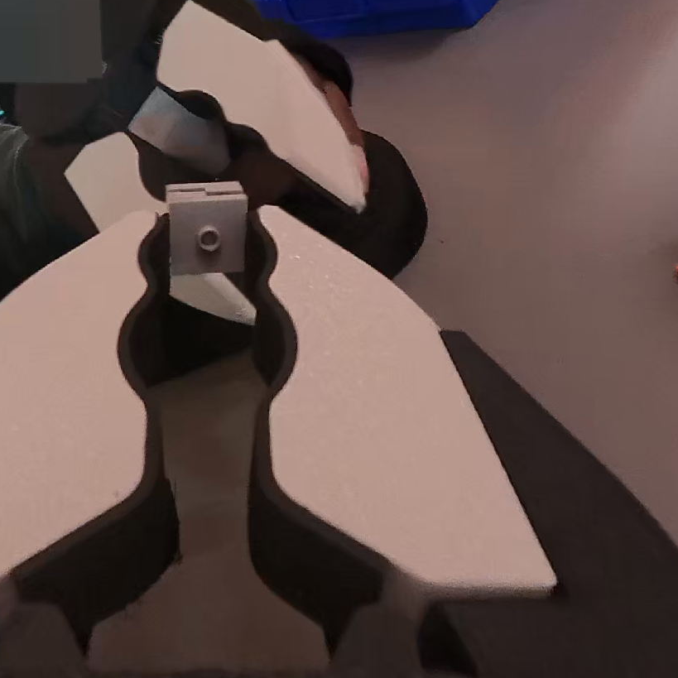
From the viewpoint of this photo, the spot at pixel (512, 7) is 40 cm away.
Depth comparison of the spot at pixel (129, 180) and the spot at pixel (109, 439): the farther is the spot at pixel (129, 180).
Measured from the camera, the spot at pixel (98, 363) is 8 cm away.
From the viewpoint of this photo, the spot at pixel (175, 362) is 29 cm away.
